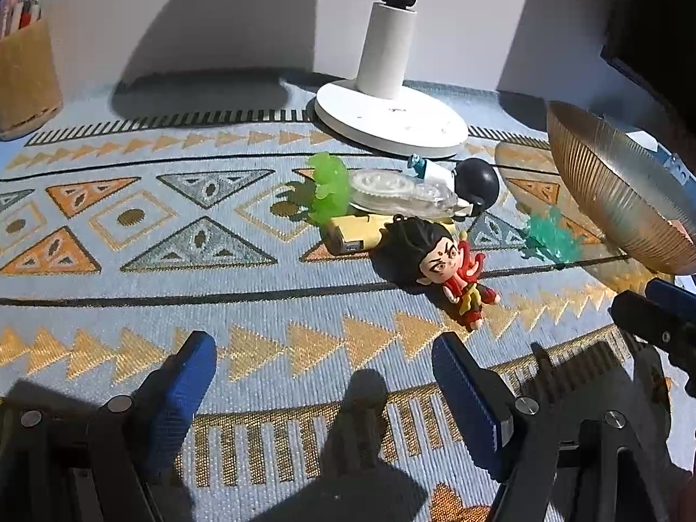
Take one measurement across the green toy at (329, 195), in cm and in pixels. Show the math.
True size ≈ 3.9 cm
Edges: (329, 154), (329, 219)
Size in the image = 219 − 154 = 65 px
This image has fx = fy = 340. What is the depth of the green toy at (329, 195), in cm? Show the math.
Distance = focal length × true size / size in the image = 340 × 3.9 / 65 = 20.4 cm
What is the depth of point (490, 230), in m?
0.221
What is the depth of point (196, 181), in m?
0.219
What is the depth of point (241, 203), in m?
0.207
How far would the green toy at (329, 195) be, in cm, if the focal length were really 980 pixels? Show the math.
Distance = focal length × true size / size in the image = 980 × 3.9 / 65 = 58.8 cm
